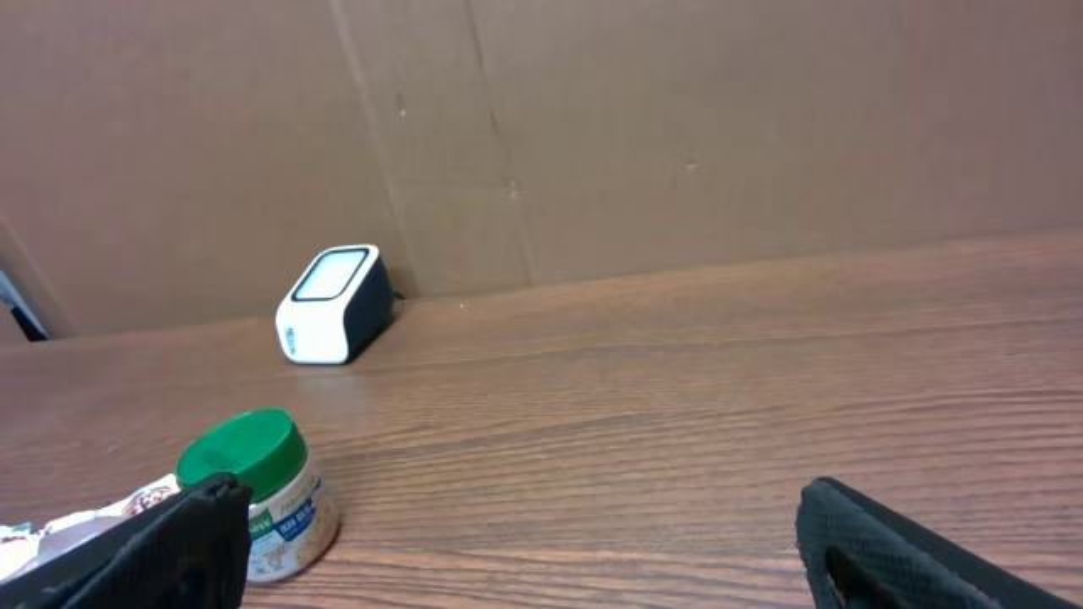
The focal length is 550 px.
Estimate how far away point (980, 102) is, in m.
0.495
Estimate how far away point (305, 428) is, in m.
0.477
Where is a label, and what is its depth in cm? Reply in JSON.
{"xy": [295, 518], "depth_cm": 31.9}
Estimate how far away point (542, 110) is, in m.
0.572
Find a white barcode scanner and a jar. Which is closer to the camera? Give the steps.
White barcode scanner: at (332, 318), depth ≈ 55.1 cm
Jar: at (254, 447), depth ≈ 31.3 cm
Depths: 31.3 < 55.1
Closer: jar
